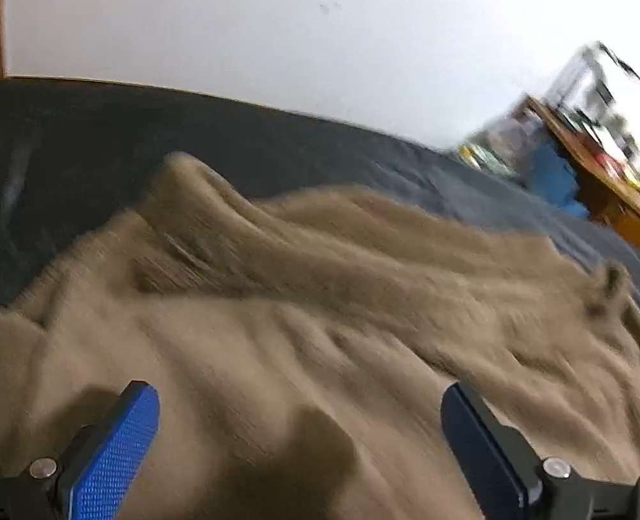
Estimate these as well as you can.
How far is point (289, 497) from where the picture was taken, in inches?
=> approximately 5 inches
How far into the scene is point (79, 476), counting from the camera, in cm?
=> approximately 6 centimeters
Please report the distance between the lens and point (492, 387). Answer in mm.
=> approximately 189 millimeters
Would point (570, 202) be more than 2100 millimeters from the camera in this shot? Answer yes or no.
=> no
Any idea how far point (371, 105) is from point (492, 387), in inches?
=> approximately 63 inches
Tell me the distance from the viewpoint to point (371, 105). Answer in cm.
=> approximately 161 centimeters
